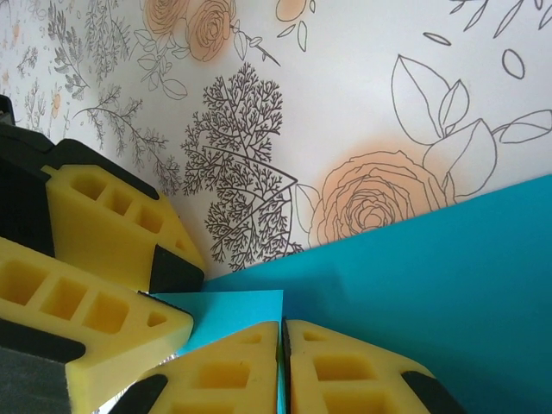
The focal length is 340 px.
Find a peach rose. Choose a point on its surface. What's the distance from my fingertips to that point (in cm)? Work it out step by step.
Where the fingertips would meet: pixel (282, 335), depth ≈ 9.3 cm
Peach rose: pixel (378, 190), depth ≈ 9.2 cm
Forward = object depth - fingertip depth = 9.2 - 9.3 = -0.1 cm
Right of the fingertips ≈ 2.6 cm
Down from the fingertips ≈ -4.0 cm
Total distance = √(forward² + right² + down²) = √((-0.1)² + 2.6² + (-4.0)²) = 4.8 cm
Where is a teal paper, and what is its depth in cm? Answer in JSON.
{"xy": [221, 314], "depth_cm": 11.4}
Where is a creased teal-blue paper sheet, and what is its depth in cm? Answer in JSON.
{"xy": [445, 288], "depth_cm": 7.9}
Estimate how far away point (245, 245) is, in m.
0.122
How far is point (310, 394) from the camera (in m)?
0.056
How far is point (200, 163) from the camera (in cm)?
13.9
